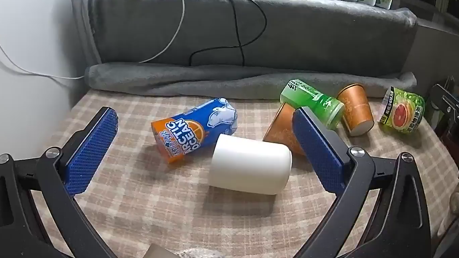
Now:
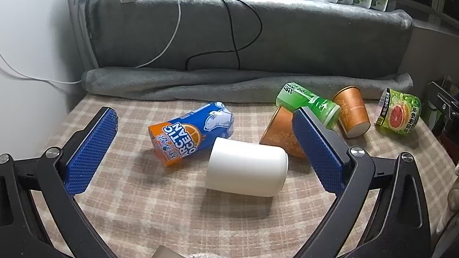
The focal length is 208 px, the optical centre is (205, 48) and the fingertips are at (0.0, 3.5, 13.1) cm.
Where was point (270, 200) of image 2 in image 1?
[273, 198]
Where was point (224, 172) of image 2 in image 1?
[227, 169]
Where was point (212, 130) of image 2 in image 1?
[215, 127]
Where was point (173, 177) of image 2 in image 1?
[175, 173]
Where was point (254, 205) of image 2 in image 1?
[257, 203]
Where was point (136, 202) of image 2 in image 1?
[138, 199]
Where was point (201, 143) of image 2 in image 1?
[204, 140]
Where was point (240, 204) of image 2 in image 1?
[243, 202]
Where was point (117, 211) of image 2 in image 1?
[118, 208]
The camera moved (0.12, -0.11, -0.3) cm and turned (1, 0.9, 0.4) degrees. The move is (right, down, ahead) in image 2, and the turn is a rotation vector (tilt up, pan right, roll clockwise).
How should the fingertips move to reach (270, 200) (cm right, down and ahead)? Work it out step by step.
Match in image 1: (273, 198)
Lens distortion: too large to triangulate
Estimated depth ≈ 21.3 cm
Right of the camera ≈ 8.7 cm
Down from the camera ≈ 20.4 cm
From the fingertips = (right, down, depth) - fingertips = (8.7, 20.4, 21.3) - (0.0, 3.5, 13.1) = (8.7, 16.9, 8.2) cm
Between the fingers? no
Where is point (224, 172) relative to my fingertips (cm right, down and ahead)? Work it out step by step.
Match in image 1: (227, 169)
Lens distortion: too large to triangulate
Estimated depth ≈ 20.7 cm
Right of the camera ≈ 2.2 cm
Down from the camera ≈ 14.3 cm
From the fingertips = (right, down, depth) - fingertips = (2.2, 14.3, 20.7) - (0.0, 3.5, 13.1) = (2.2, 10.8, 7.6) cm
Between the fingers? no
